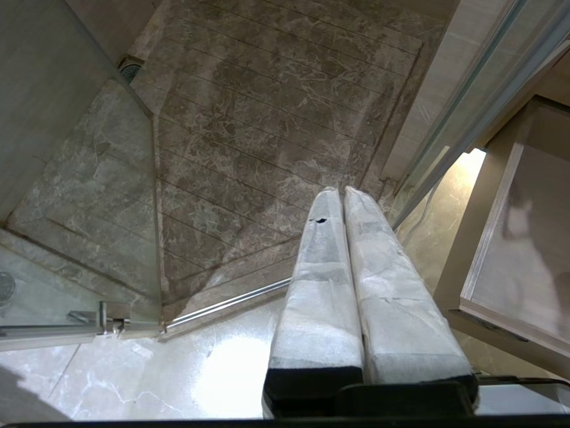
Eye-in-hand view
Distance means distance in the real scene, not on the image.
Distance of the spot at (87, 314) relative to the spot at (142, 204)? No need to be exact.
About 0.33 m
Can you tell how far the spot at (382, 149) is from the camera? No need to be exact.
About 0.93 m
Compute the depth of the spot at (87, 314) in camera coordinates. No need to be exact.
About 0.56 m
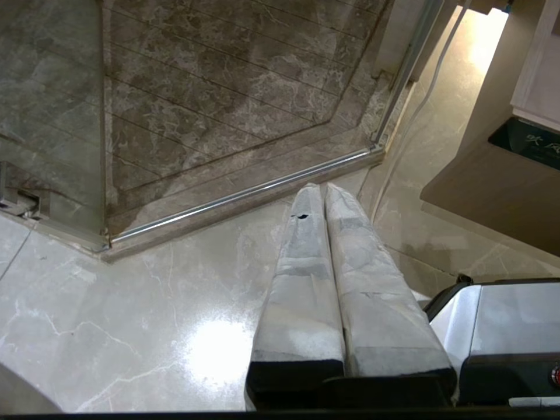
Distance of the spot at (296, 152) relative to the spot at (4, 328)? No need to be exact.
About 0.55 m
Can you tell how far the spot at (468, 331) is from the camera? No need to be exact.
About 0.41 m
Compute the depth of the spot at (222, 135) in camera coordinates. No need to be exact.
About 0.69 m
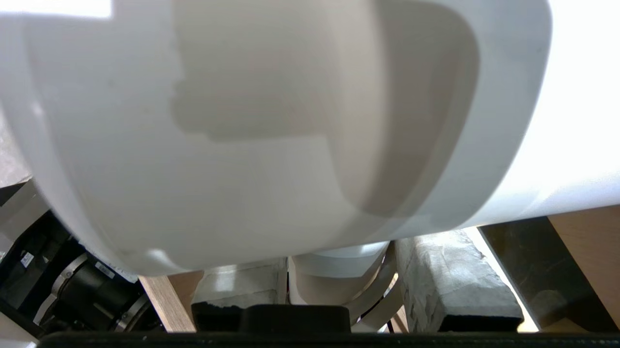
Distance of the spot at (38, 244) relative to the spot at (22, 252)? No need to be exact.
About 0.03 m
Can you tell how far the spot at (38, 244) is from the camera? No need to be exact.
About 0.55 m
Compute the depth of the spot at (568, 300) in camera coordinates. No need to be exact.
About 0.49 m
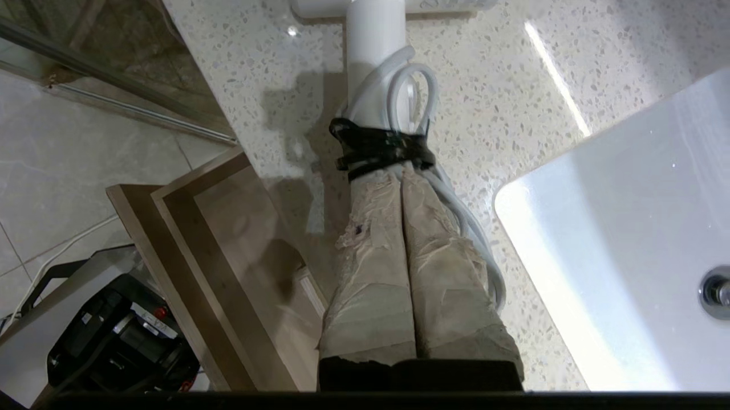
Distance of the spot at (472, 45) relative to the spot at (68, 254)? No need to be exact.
About 1.16 m
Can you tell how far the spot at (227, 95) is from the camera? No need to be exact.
About 0.26 m
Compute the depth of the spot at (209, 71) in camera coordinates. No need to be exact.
About 0.26 m
